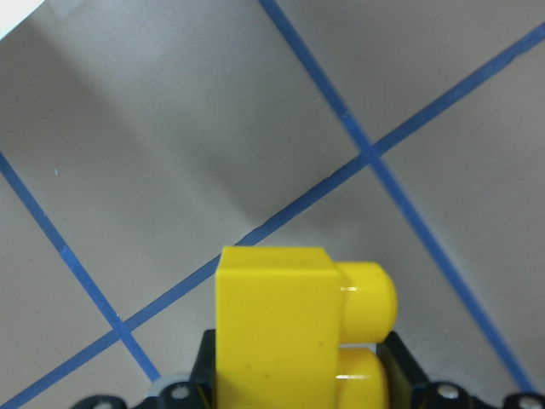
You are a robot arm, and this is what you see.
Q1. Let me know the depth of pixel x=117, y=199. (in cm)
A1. 30.7 cm

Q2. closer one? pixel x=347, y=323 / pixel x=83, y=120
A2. pixel x=347, y=323

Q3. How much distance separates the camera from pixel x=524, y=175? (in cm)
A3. 28.1 cm

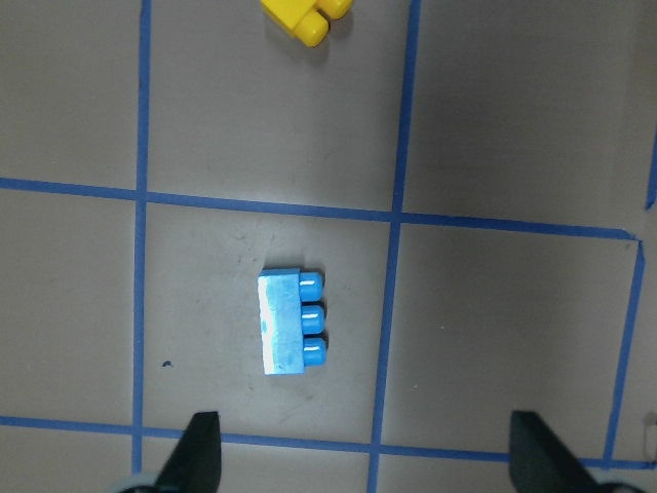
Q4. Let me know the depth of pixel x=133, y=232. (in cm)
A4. 45.3 cm

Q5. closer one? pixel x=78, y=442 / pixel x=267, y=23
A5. pixel x=267, y=23

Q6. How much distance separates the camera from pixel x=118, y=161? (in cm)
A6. 43.9 cm

